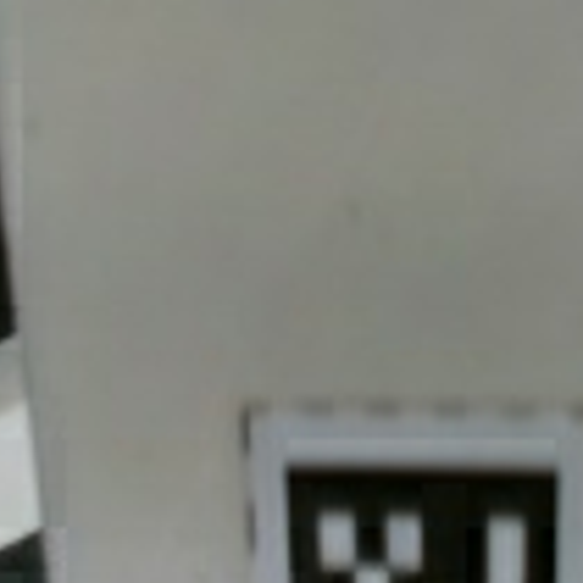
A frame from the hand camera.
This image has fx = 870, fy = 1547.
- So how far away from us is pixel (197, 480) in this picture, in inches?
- 3in
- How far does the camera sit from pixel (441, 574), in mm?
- 65mm
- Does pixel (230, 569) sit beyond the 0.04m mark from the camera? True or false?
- true
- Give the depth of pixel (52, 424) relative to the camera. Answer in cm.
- 7cm
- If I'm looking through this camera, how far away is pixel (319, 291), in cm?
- 6cm
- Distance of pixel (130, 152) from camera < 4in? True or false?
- true
